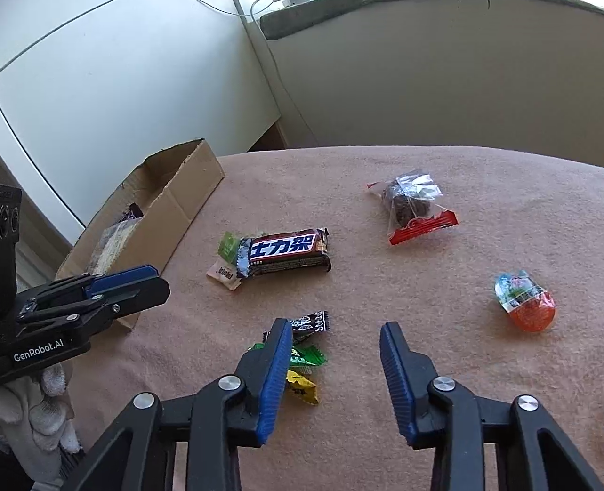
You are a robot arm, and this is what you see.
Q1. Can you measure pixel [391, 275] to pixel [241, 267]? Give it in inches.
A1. Approximately 4.6 in

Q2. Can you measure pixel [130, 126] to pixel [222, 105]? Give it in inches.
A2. Approximately 10.3 in

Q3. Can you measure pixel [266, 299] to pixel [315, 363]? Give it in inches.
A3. Approximately 2.9 in

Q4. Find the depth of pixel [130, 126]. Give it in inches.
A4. Approximately 17.7 in

